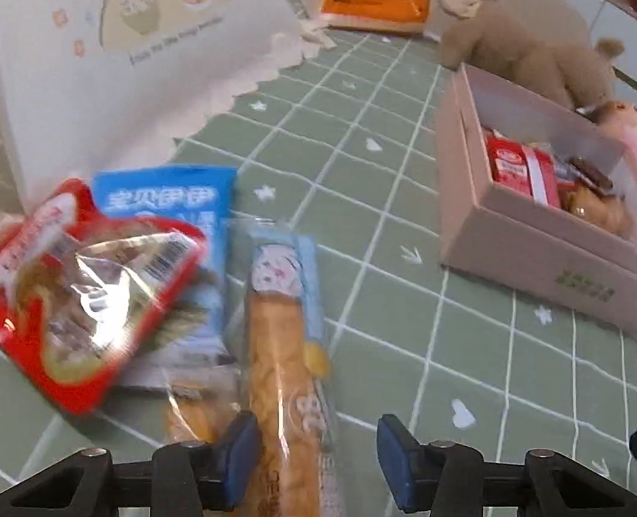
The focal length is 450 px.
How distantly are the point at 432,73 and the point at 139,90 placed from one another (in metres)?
0.347

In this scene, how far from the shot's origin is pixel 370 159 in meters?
0.340

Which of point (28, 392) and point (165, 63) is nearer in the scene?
point (28, 392)

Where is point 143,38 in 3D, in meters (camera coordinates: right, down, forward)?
(-0.127, -0.166, 0.290)

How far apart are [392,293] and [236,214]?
0.340 ft

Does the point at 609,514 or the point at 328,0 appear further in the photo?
the point at 328,0

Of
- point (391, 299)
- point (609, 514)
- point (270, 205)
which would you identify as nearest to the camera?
point (609, 514)

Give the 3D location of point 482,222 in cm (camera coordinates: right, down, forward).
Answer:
(9.4, -2.3, 25.0)

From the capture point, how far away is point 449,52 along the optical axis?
52.4cm

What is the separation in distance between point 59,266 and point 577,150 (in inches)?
17.42

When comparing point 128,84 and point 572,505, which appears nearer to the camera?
point 572,505

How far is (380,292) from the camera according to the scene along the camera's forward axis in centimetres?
25.6

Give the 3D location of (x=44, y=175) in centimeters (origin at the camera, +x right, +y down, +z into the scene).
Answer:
(-16.3, -5.5, 23.4)

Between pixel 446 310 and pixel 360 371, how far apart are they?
72mm

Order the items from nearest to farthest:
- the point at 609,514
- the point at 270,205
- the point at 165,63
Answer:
the point at 609,514
the point at 270,205
the point at 165,63

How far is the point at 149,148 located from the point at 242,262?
120 mm

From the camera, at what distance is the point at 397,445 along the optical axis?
0.106 m

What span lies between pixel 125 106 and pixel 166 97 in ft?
0.131

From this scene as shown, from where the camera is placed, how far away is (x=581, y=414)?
0.747 ft

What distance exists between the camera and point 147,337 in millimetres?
185

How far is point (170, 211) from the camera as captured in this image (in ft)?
0.788

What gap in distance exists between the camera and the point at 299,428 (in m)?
0.159

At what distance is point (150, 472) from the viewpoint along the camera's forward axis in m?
0.083
